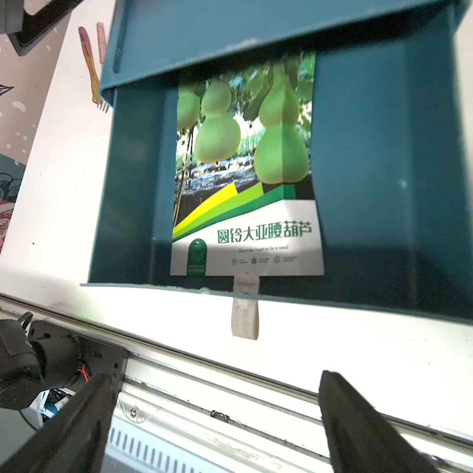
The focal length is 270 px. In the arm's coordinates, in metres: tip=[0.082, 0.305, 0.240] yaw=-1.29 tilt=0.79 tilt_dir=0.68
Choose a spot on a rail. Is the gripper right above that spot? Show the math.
Rail: pixel (244, 388)
Spot straight below the gripper: (290, 333)
Error right in the image: about -0.055 m
Error up in the image: about -0.060 m
Image right, in the arm's axes = (cos(yaw), sin(yaw)) = (cos(-1.29), sin(-1.29)) = (0.277, -0.961)
Image up, in the arm's axes = (-sin(yaw), cos(yaw)) = (0.961, 0.277)
Move = error right * image right + error up * image up = -0.055 * (0.277, -0.961) + (-0.060) * (0.961, 0.277) = (-0.073, 0.036) m
Goal = tip + move = (0.082, 0.305) + (-0.073, 0.036) = (0.009, 0.341) m
Distance to move = sqrt((-0.073)^2 + 0.036^2) = 0.081 m
Lined up (within 0.02 m)? 0.081 >= 0.02, so no
